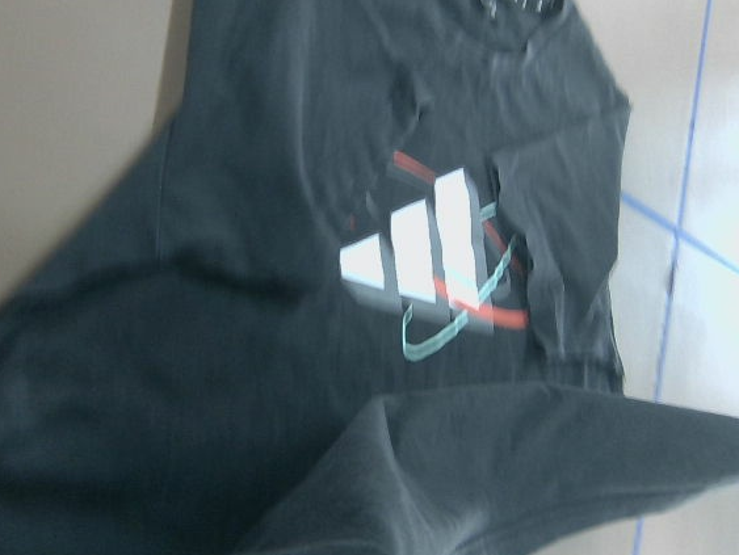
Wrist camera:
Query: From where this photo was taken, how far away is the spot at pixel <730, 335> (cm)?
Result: 81.7 cm
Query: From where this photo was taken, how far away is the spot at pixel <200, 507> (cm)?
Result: 33.4 cm
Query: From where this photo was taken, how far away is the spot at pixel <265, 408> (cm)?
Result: 35.7 cm
